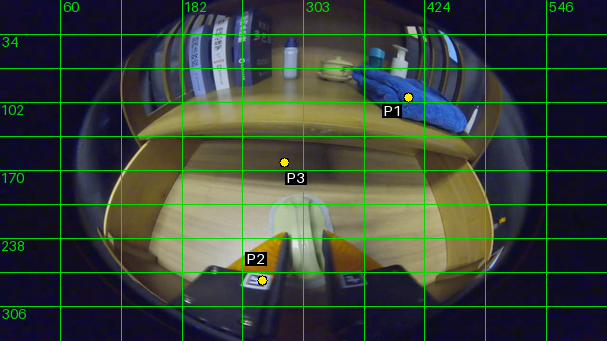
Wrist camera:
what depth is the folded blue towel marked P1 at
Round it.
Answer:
13 cm
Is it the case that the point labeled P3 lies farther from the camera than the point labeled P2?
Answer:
yes
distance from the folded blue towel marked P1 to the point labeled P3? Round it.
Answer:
21 cm
